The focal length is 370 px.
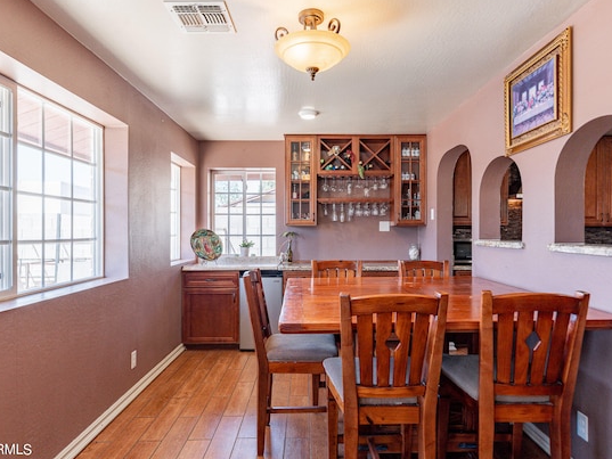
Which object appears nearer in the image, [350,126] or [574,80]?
[574,80]

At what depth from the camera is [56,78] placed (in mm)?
1962

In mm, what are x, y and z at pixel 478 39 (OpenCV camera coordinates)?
(992, -1096, 2112)

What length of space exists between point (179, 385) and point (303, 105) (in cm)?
257

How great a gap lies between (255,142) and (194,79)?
193 cm

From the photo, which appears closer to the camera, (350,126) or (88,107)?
(88,107)

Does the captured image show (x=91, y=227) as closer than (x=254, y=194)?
Yes

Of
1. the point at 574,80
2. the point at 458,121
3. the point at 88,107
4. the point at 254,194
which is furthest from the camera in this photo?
the point at 254,194

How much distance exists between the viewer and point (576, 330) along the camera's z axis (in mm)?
1391

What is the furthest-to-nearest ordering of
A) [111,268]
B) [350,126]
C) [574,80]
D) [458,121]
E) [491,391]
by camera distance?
[350,126]
[458,121]
[111,268]
[574,80]
[491,391]

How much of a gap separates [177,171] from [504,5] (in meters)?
3.68

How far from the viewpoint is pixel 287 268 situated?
3.99m

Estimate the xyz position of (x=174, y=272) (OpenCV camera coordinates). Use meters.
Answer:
(-1.31, 0.43, 3.77)

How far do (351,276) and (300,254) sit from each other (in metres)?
1.66

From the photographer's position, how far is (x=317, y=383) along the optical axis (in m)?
2.47

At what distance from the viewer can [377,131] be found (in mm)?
4181

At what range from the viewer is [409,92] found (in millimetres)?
2962

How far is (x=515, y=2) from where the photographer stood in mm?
1763

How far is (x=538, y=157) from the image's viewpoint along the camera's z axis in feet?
7.11

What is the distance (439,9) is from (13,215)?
2.32 m

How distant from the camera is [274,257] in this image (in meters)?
4.61

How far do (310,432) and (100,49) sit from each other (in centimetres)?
266

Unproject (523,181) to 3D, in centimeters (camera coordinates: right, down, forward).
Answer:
(139, -31, 234)
